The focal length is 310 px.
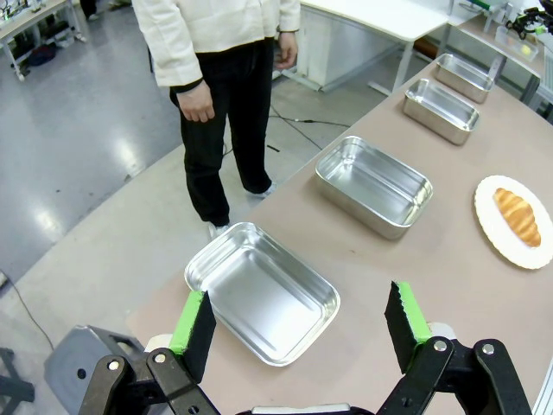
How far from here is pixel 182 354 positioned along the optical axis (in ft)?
0.325

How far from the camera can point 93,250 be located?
1.467 metres

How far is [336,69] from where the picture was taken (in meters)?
2.116

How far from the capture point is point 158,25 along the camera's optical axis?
575 millimetres

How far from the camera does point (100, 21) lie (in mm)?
3459

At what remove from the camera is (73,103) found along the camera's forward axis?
2.225m

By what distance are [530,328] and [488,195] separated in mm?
279

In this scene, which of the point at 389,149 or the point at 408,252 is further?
the point at 389,149

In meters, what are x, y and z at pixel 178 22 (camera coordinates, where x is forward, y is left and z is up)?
(0.596, 0.222, 0.428)

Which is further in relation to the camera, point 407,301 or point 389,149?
point 389,149

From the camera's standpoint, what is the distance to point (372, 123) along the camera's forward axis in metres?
0.656

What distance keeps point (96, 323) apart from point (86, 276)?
0.269 meters

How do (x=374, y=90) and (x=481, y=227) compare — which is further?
(x=374, y=90)

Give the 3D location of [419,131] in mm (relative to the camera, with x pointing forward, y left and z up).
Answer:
(650, -327, 184)

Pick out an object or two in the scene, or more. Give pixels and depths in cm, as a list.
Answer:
- shiny rectangular stainless-steel pan (259,293): 44.0 cm

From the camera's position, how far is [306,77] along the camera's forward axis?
87.38 inches

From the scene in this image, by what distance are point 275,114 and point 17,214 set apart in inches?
74.70

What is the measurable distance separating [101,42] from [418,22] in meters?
3.496
